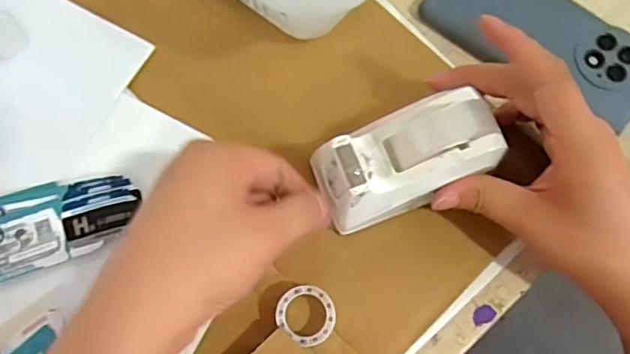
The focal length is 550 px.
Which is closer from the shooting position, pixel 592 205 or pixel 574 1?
pixel 592 205

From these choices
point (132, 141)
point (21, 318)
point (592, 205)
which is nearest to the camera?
point (592, 205)

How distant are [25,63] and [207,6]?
13.1 cm

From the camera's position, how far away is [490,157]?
31.8 cm

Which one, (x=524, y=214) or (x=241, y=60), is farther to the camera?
(x=241, y=60)

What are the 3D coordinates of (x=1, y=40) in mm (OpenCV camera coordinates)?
(-218, -95, 382)

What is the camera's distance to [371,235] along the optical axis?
0.351m

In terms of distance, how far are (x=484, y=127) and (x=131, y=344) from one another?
0.216 meters

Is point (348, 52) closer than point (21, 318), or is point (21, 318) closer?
point (21, 318)

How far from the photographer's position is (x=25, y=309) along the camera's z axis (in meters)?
0.328

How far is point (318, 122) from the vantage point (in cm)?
37.6

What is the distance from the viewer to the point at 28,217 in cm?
34.6

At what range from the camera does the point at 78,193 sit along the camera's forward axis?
350 mm

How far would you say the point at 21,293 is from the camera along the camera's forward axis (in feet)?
1.104

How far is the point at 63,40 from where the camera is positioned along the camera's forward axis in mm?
384

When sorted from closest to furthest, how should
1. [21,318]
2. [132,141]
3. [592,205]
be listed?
1. [592,205]
2. [21,318]
3. [132,141]

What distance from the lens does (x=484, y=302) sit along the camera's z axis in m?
0.348

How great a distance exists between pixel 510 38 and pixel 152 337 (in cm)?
23.1

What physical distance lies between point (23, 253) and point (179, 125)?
0.125m

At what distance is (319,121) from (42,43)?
0.201 meters

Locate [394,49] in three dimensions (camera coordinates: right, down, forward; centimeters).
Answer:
(5.7, -9.1, 39.3)

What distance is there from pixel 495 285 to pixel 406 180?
98 mm

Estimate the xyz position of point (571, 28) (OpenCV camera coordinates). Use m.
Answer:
(0.182, -0.106, 0.391)
